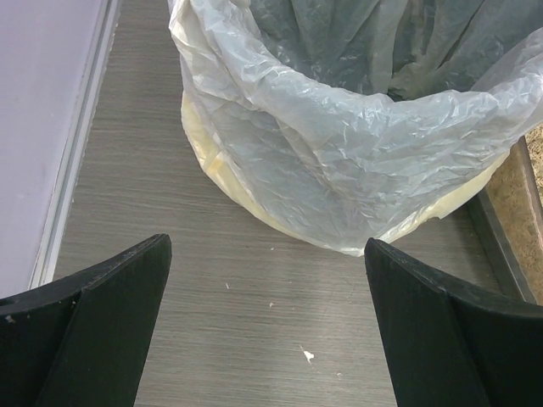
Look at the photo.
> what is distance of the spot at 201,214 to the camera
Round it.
16 in
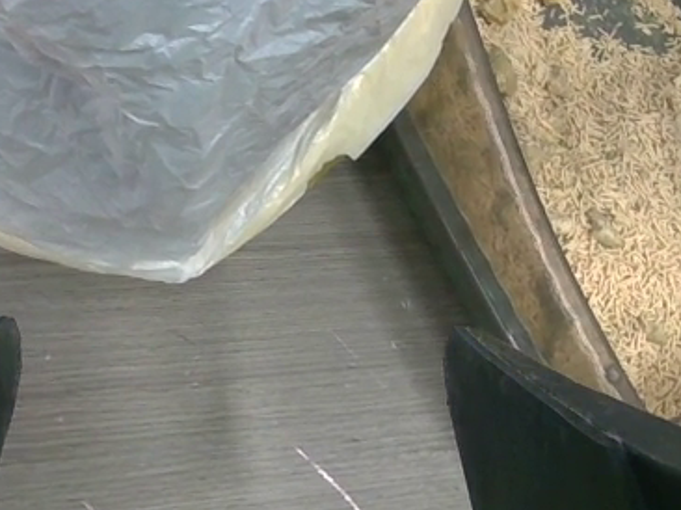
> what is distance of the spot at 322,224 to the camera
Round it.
15 in
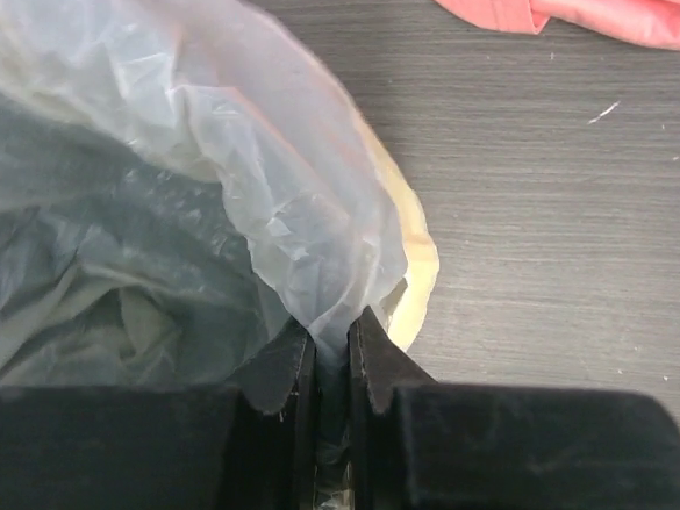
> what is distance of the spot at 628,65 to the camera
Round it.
13 in
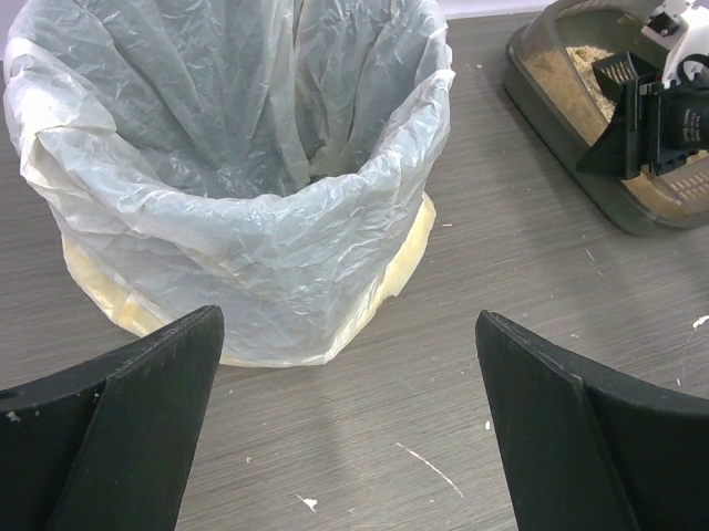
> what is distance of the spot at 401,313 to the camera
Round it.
19 in
